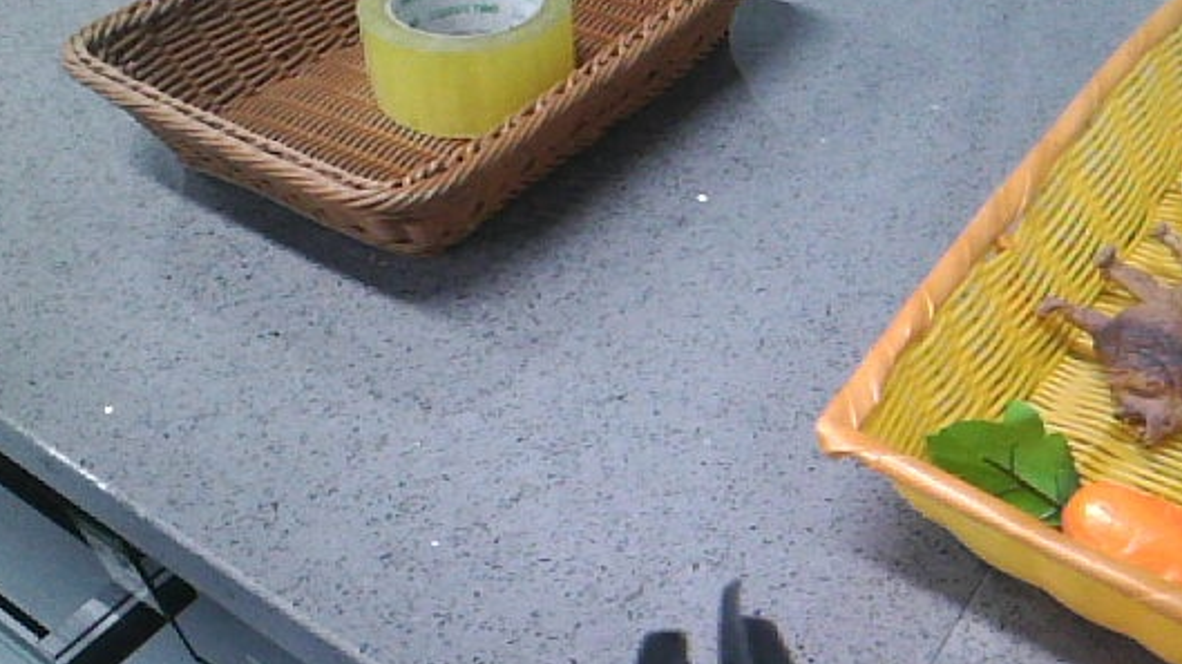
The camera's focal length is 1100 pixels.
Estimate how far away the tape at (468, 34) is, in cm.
55.5
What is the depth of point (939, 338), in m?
0.404
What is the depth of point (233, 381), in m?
0.473
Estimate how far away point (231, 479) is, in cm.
43.3
